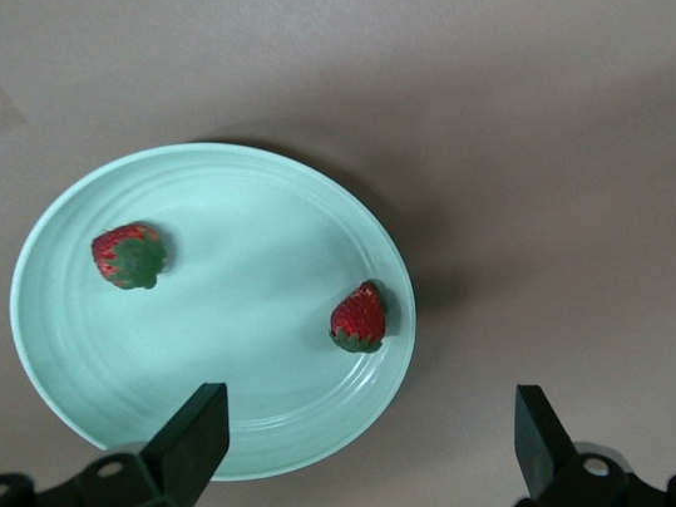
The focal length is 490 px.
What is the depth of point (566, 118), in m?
0.26
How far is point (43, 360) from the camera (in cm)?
24.5
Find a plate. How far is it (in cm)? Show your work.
Pixel: (75, 382)
Opposite edges: (21, 254), (409, 362)
Size in pixels = √((409 − 21)² + (362 − 254)²) = 403 px
True size ≈ 19.5 cm
Distance from the camera = focal length × true size / size in pixels = 490 × 19.5 / 403 = 23.7 cm
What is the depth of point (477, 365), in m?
0.30
